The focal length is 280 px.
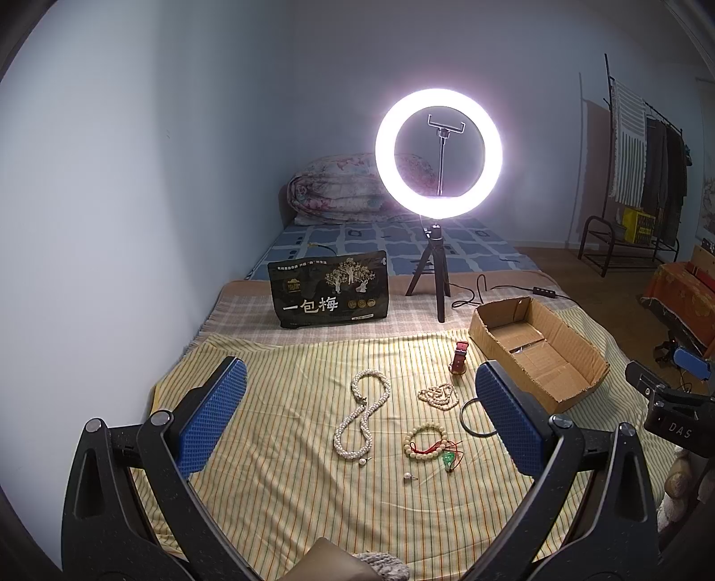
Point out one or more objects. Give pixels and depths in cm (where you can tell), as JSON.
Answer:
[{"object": "ring light", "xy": [439, 153]}, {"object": "earring", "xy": [409, 477], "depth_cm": 27.3}, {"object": "striped sheet", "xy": [286, 447], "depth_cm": 31.6}]

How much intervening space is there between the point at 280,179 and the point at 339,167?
29.4 cm

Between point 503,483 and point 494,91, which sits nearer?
point 503,483

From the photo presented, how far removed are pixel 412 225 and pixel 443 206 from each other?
0.758 metres

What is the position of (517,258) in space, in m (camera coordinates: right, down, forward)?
(0.585, -0.085, 0.896)

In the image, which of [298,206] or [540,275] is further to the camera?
[298,206]

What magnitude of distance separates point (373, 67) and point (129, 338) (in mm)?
1759

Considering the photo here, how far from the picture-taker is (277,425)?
0.347 meters

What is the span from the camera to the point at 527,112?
140.3 centimetres

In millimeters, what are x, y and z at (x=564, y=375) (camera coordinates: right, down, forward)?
(371, 168, 374)

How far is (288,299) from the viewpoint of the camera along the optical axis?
21.18 inches

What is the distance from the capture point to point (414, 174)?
1.170 metres

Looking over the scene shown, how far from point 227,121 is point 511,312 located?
2.973ft

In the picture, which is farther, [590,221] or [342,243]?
[590,221]

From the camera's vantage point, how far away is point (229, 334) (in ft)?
1.758

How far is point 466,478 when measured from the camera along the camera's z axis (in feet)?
0.858

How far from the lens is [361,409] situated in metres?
0.374

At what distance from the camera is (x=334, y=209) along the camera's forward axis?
49.45 inches
